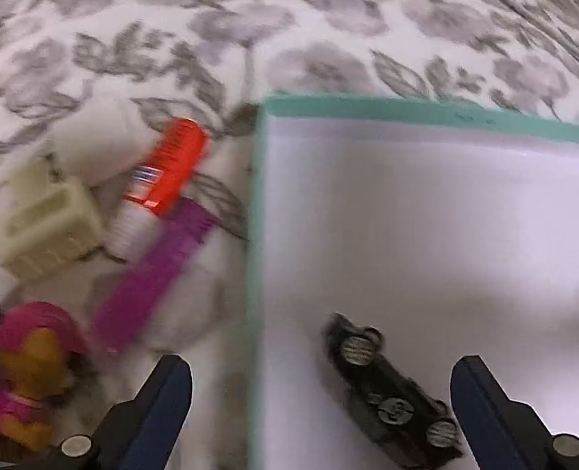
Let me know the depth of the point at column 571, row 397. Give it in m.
about 0.164 m
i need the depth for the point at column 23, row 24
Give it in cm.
about 27.8 cm
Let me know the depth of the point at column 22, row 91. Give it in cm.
about 24.2 cm
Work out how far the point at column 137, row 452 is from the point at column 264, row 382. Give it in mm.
about 100 mm
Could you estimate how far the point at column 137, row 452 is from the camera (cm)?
about 7.3 cm
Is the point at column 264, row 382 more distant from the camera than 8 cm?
yep
